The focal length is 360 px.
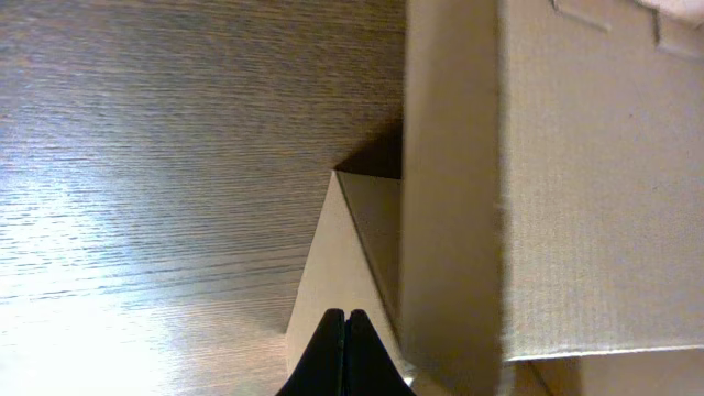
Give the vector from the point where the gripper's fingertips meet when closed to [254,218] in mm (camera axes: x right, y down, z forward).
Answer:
(-48, -24, 83)

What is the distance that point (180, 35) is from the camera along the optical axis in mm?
125

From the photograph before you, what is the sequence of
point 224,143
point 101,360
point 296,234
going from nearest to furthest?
point 224,143 → point 296,234 → point 101,360

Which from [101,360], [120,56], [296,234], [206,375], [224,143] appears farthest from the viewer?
[206,375]

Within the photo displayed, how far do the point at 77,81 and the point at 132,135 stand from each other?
0.98 inches

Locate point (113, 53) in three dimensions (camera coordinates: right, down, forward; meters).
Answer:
(-0.084, -0.051, 0.124)

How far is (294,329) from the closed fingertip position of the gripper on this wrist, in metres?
0.139

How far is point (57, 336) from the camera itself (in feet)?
0.646

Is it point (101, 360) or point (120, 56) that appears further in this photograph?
point (101, 360)

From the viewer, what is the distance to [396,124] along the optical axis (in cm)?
16.4

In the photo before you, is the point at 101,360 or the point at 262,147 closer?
the point at 262,147

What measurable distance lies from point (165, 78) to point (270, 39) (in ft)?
0.136

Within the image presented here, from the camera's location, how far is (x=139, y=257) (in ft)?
0.581

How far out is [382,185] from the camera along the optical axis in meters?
0.172

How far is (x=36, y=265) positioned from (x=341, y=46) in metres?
0.174

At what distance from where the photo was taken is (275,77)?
0.140m

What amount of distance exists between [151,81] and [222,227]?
74mm

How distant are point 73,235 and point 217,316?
8.8 centimetres

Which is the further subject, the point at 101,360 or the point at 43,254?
the point at 101,360

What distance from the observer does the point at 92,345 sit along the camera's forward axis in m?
0.207

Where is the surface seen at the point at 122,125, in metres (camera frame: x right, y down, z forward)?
(-0.090, -0.029, 0.139)

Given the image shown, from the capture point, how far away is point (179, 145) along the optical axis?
0.486 feet

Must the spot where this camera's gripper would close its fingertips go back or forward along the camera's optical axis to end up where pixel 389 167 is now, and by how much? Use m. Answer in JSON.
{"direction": "forward", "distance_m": 0.081}

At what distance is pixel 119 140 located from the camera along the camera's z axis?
0.141m

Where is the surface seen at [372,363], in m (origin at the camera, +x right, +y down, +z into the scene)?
(0.003, 0.029, 0.064)

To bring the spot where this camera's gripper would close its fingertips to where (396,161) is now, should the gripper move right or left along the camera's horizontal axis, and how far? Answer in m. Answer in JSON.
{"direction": "right", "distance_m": 0.022}
